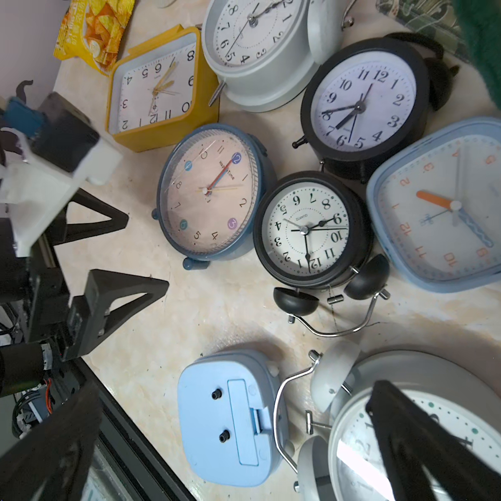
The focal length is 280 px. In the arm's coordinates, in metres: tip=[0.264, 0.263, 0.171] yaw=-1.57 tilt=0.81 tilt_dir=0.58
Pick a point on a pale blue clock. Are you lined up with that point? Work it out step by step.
Pale blue clock: at (226, 416)
Spot straight below the gripper: (325, 347)
Gap right in the image ~ -0.082 m
Gap up in the image ~ -0.057 m
Image right, in the arm's axes = (cos(yaw), sin(yaw)) = (cos(-1.57), sin(-1.57)) = (0.001, -1.000)
Image up, in the arm's axes = (-sin(yaw), cos(yaw)) = (1.000, 0.001)
Move = gap right * image right + gap up * image up = -0.082 * (0.001, -1.000) + (-0.057) * (1.000, 0.001) = (-0.057, 0.082) m
New position = tip + move = (0.264, 0.263) + (-0.057, 0.082) = (0.207, 0.345) m
Length of the move = sqrt((-0.057)**2 + 0.082**2) = 0.100 m
Lined up (within 0.02 m)? 0.100 >= 0.02, so no
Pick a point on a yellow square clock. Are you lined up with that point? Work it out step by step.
Yellow square clock: at (158, 87)
Spot straight below the gripper: (325, 347)
Gap right in the image ~ -0.187 m
Gap up in the image ~ 0.268 m
Image right, in the arm's axes = (cos(yaw), sin(yaw)) = (cos(-1.57), sin(-1.57)) = (0.001, -1.000)
Image up, in the arm's axes = (-sin(yaw), cos(yaw)) = (1.000, 0.001)
Move = gap right * image right + gap up * image up = -0.187 * (0.001, -1.000) + 0.268 * (1.000, 0.001) = (0.268, 0.187) m
New position = tip + move = (0.264, 0.263) + (0.268, 0.187) = (0.532, 0.450) m
Length of the move = sqrt(0.268**2 + 0.187**2) = 0.327 m
Lined up (within 0.02 m)? 0.327 >= 0.02, so no
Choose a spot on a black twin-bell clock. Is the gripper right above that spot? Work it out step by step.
Black twin-bell clock: at (311, 229)
Spot straight below the gripper: (325, 347)
Gap right in the image ~ -0.004 m
Gap up in the image ~ 0.080 m
Image right, in the arm's axes = (cos(yaw), sin(yaw)) = (cos(-1.57), sin(-1.57)) = (0.001, -1.000)
Image up, in the arm's axes = (-sin(yaw), cos(yaw)) = (1.000, 0.001)
Move = gap right * image right + gap up * image up = -0.004 * (0.001, -1.000) + 0.080 * (1.000, 0.001) = (0.080, 0.004) m
New position = tip + move = (0.264, 0.263) + (0.080, 0.004) = (0.344, 0.267) m
Length of the move = sqrt(0.080**2 + 0.004**2) = 0.080 m
Lined up (within 0.02 m)? 0.080 >= 0.02, so no
